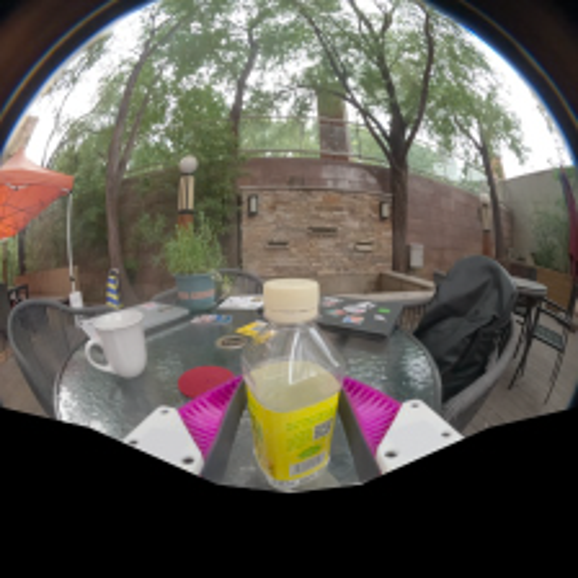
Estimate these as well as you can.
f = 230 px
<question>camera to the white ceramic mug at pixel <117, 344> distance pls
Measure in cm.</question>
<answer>~24.0 centimetres</answer>
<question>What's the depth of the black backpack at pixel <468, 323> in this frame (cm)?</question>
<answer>~40.7 centimetres</answer>
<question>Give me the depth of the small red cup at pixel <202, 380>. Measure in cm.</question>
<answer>~29.1 centimetres</answer>
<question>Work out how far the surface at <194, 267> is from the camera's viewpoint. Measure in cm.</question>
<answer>~63.3 centimetres</answer>
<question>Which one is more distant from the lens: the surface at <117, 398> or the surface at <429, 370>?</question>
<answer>The surface at <429, 370></answer>
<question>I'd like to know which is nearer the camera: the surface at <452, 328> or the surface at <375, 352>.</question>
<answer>The surface at <375, 352></answer>
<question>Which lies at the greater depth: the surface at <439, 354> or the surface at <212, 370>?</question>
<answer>The surface at <439, 354></answer>
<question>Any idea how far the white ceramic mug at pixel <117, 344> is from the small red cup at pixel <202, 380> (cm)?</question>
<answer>~13.9 centimetres</answer>
